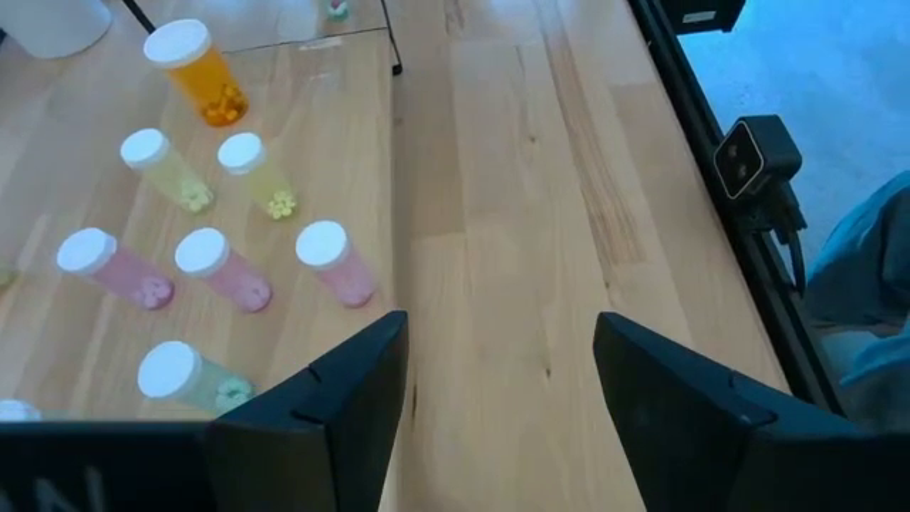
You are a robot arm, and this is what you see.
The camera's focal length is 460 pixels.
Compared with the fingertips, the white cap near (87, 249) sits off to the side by 21 centimeters to the left.
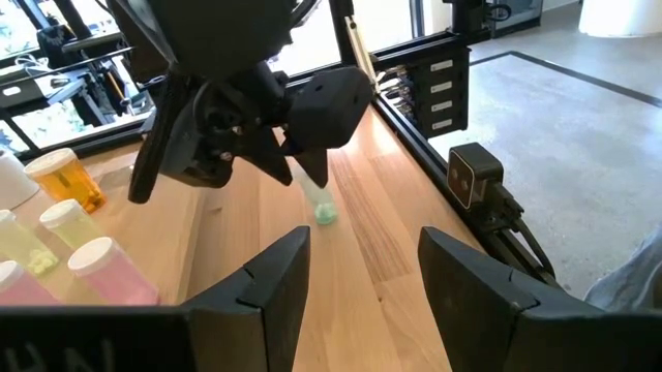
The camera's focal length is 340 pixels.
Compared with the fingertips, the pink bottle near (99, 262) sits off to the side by 16 centimeters to the left.
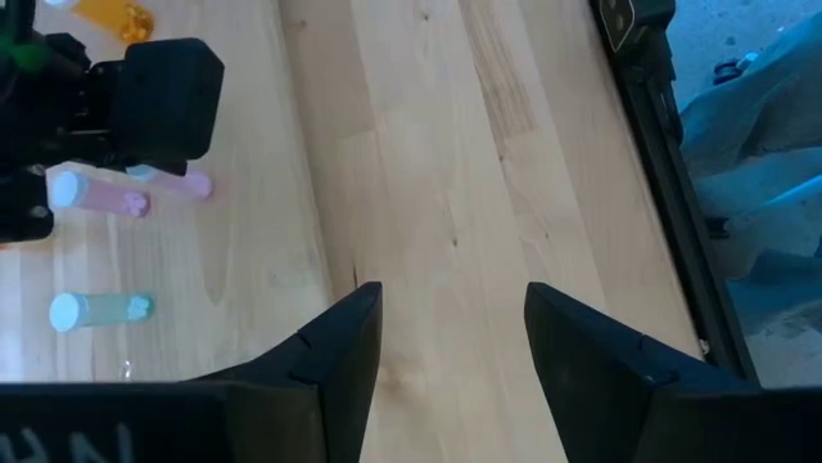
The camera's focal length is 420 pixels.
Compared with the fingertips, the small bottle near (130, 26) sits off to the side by 27 centimeters to the left.
